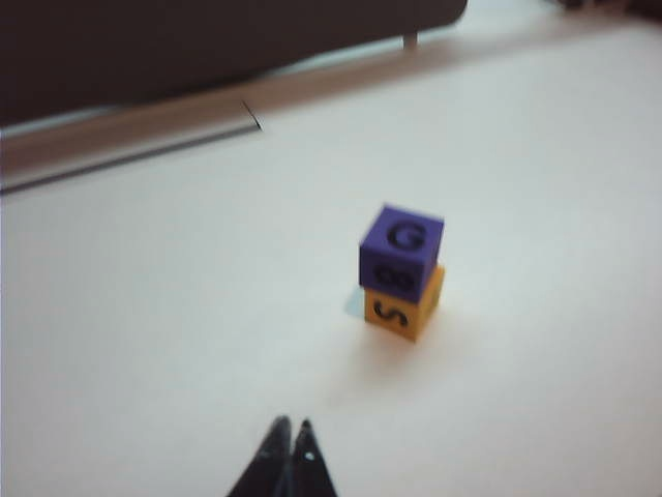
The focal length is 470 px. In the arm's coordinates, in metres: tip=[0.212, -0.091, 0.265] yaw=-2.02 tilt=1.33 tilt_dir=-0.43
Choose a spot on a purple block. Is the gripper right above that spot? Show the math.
Purple block: pixel (400, 245)
Going straight down, the gripper lands: below the image
Gap right in the image ≈ 0.043 m
Gap up in the image ≈ 0.210 m
Image right, in the arm's axes = (cos(yaw), sin(yaw)) = (cos(-2.02), sin(-2.02)) = (-0.434, -0.901)
Image up, in the arm's axes = (-sin(yaw), cos(yaw)) = (0.901, -0.434)
Move = gap right × image right + gap up × image up = 0.043 × (-0.434, -0.901) + 0.210 × (0.901, -0.434) = (0.171, -0.130) m
New position = tip + move = (0.212, -0.091) + (0.171, -0.130) = (0.383, -0.221) m
Distance to move = √(0.171² + (-0.130)²) = 0.215 m
Lined up (within 0.02 m)? 0.215 ≥ 0.02, so no
